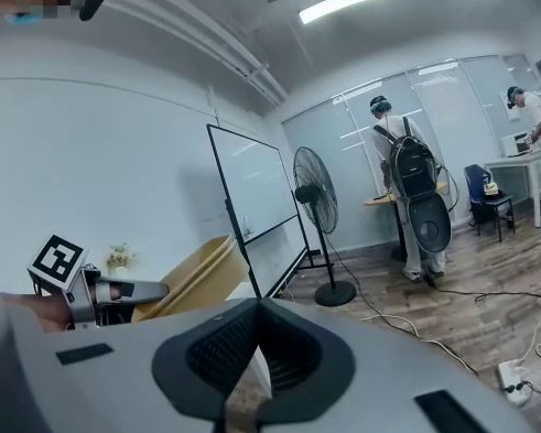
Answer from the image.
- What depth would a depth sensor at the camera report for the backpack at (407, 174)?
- I'd say 1.07 m.
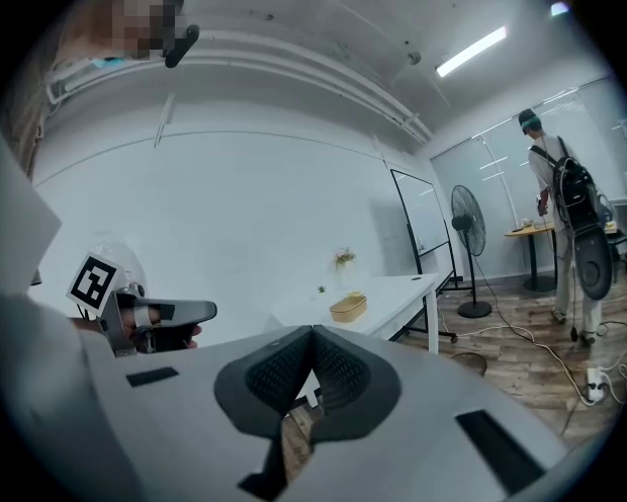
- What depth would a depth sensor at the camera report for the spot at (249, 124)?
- I'd say 1.03 m.
